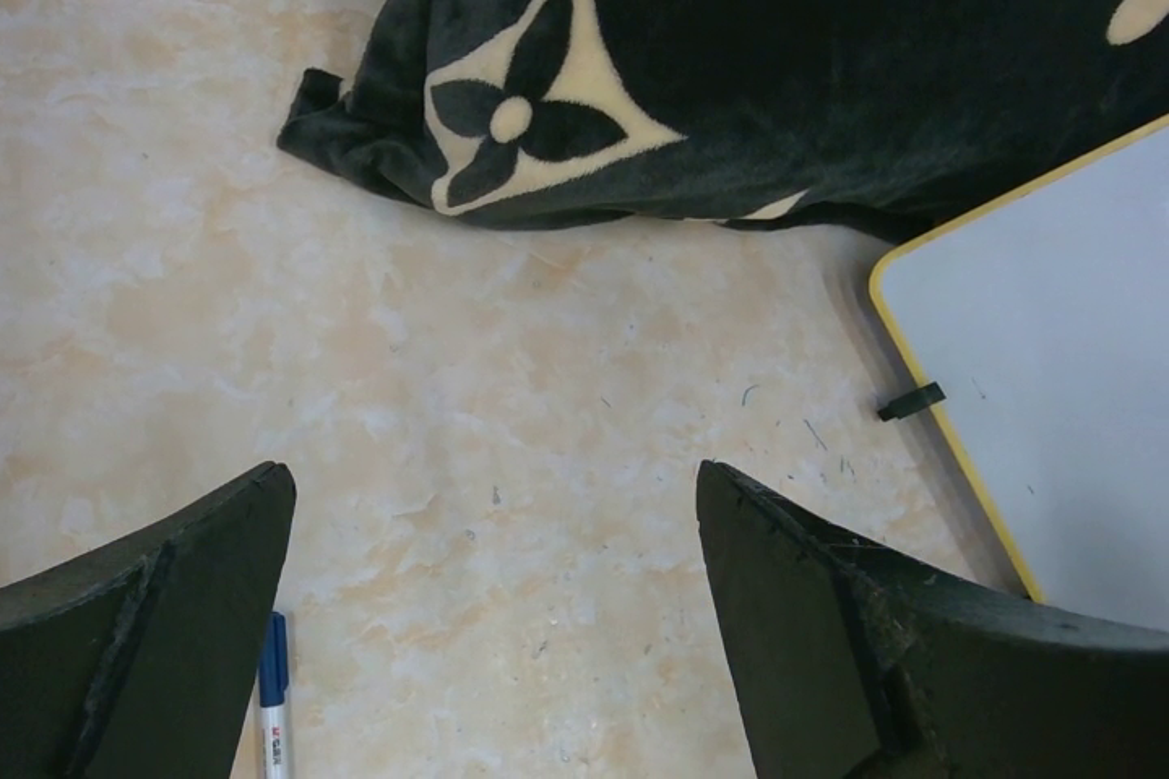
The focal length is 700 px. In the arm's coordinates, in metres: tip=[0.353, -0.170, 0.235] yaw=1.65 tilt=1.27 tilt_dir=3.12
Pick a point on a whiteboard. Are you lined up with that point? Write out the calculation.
Whiteboard: pixel (1023, 296)
Where the gripper would land if lowered vertically: (362, 592)
Error right in the image: about 0.384 m
Error up in the image: about 0.180 m
Image right, in the arm's axes = (cos(yaw), sin(yaw)) = (cos(1.65), sin(1.65)) = (-0.079, 0.997)
Image up, in the arm's axes = (-sin(yaw), cos(yaw)) = (-0.997, -0.079)
Move = error right * image right + error up * image up = 0.384 * (-0.079, 0.997) + 0.180 * (-0.997, -0.079) = (-0.210, 0.369) m
New position = tip + move = (0.353, -0.170) + (-0.210, 0.369) = (0.143, 0.199) m
Distance to move = sqrt((-0.210)^2 + 0.369^2) = 0.425 m
Lined up (within 0.02 m)? 0.425 >= 0.02, so no
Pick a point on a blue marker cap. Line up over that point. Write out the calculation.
Blue marker cap: pixel (271, 688)
Where the gripper would land if lowered vertically: (362, 592)
Error right in the image: about -0.038 m
Error up in the image: about -0.043 m
Image right, in the arm's axes = (cos(yaw), sin(yaw)) = (cos(1.65), sin(1.65)) = (-0.079, 0.997)
Image up, in the arm's axes = (-sin(yaw), cos(yaw)) = (-0.997, -0.079)
Move = error right * image right + error up * image up = -0.038 * (-0.079, 0.997) + (-0.043) * (-0.997, -0.079) = (0.046, -0.034) m
New position = tip + move = (0.353, -0.170) + (0.046, -0.034) = (0.399, -0.204) m
Distance to move = sqrt(0.046^2 + (-0.034)^2) = 0.057 m
Lined up before moving (within 0.02 m)? 0.057 >= 0.02, so no
